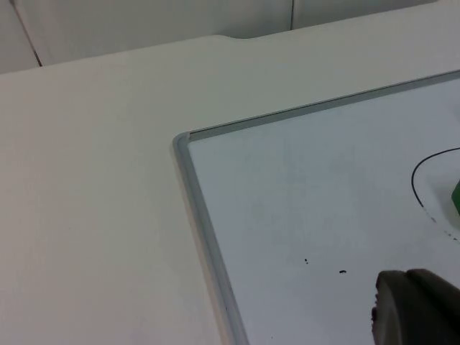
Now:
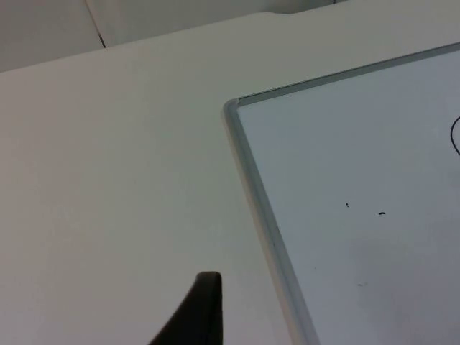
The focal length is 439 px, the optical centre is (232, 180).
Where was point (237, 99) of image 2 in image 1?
[188, 133]
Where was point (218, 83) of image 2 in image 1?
[168, 113]
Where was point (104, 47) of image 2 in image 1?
[40, 65]
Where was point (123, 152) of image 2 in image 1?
[55, 192]
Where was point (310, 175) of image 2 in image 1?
[267, 224]
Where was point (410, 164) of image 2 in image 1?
[372, 215]
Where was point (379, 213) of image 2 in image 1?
[340, 271]
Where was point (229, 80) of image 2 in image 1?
[180, 110]
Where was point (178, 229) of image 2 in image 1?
[116, 289]
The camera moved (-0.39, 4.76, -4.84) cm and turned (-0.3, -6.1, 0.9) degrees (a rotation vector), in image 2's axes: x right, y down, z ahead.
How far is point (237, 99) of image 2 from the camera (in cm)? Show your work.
Same point in image 1: (188, 133)
Lens distortion: small
Corrected for the turn = (188, 133) rotated by (0.3, 6.1, -0.9) degrees = (234, 131)
Parallax in y = 131 - 99 = 32 px
Pixels from centre = 131 - 180 = -49 px
Depth = (focal length × move down - pixels from centre × move ahead) / parallax = (439 × 4.76 - (-49) × (-4.84)) / 32 = (2089.64 - 237.16) / 32 = 1852.48 / 32 = 57.9 cm
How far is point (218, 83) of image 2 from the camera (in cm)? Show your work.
Same point in image 1: (168, 113)
Lens distortion: small
Corrected for the turn = (168, 113) rotated by (0.3, 6.1, -0.9) degrees = (214, 112)
Parallax in y = 112 - 83 = 29 px
Pixels from centre = 112 - 180 = -68 px
Depth = (focal length × move down - pixels from centre × move ahead) / parallax = (439 × 4.76 - (-68) × (-4.84)) / 29 = (2089.64 - 329.12) / 29 = 1760.52 / 29 = 60.7 cm
